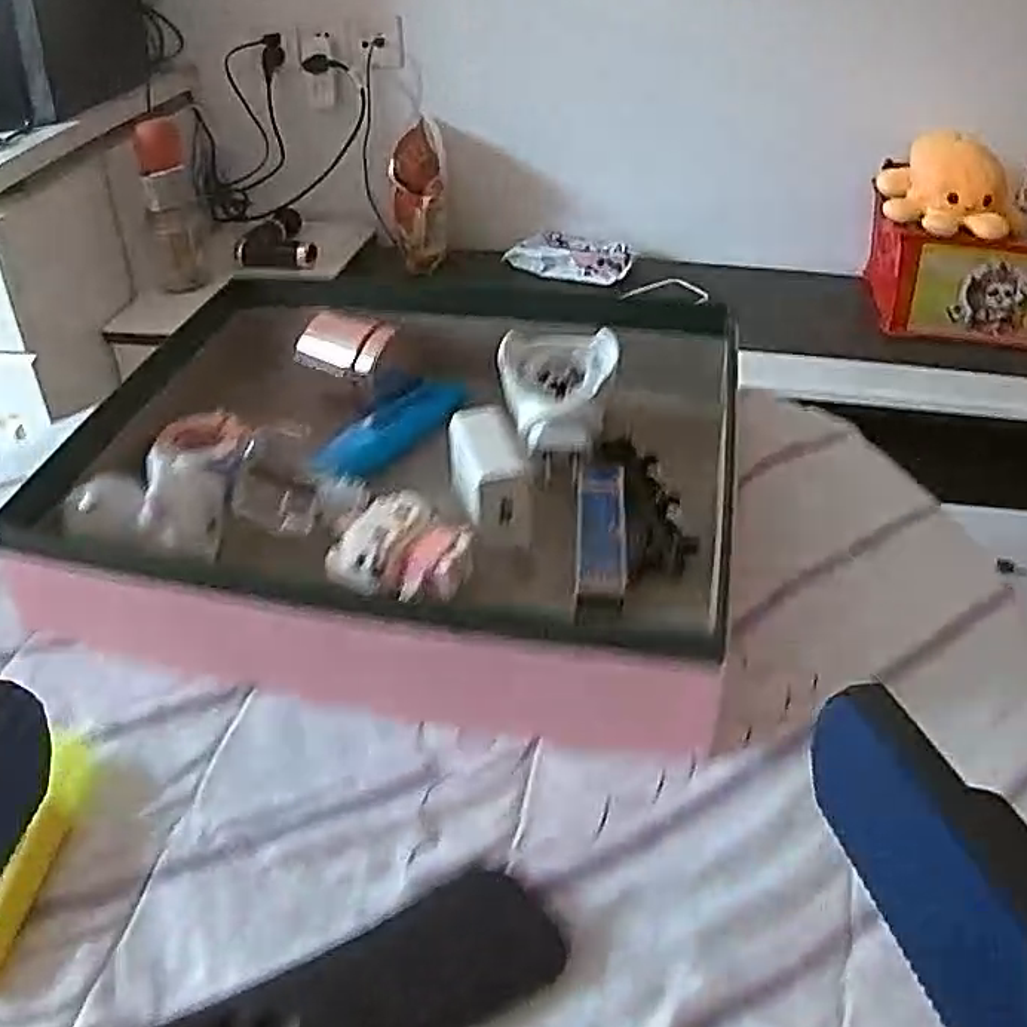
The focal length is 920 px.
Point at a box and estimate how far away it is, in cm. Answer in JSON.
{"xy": [503, 658], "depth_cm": 28.6}
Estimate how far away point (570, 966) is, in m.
0.227
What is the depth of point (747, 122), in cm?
124.6
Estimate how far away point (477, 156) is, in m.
1.392
